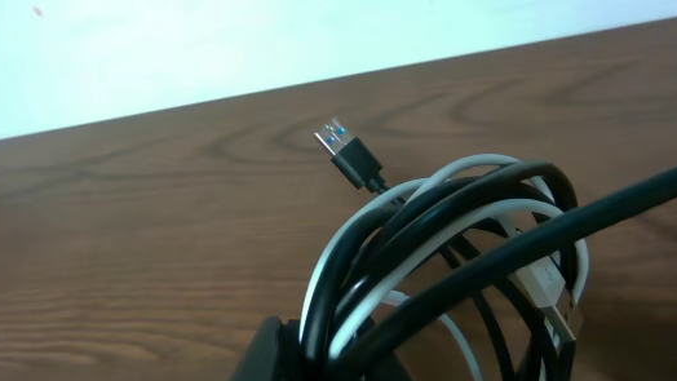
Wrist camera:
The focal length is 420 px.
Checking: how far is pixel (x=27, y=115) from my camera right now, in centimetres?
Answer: 58.6 centimetres
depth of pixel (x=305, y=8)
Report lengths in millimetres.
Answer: 475 millimetres
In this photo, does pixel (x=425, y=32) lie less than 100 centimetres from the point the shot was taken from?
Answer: yes
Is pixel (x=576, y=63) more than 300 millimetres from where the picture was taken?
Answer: yes
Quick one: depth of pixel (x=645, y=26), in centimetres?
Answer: 49.4 centimetres
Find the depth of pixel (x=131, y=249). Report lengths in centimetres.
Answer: 43.6 centimetres
